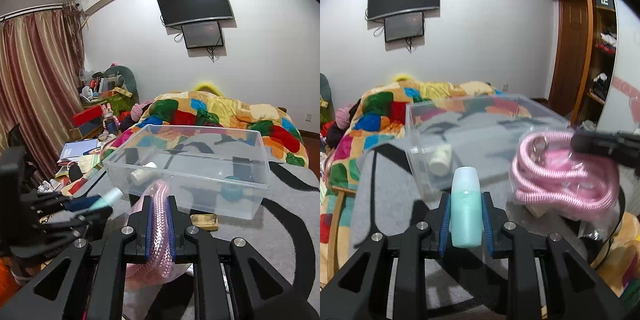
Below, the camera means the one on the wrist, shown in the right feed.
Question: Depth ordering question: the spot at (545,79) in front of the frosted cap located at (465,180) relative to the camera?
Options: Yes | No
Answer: No

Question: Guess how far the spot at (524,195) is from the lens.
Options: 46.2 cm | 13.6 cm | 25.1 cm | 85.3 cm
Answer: 13.6 cm

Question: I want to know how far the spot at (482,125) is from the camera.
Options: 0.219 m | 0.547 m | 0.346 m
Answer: 0.346 m

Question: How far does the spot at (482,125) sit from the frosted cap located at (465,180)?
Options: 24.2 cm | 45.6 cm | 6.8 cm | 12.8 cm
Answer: 24.2 cm

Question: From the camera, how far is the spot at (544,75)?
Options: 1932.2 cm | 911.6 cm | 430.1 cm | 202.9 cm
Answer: 202.9 cm

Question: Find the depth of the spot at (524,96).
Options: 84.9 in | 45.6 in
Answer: 84.9 in

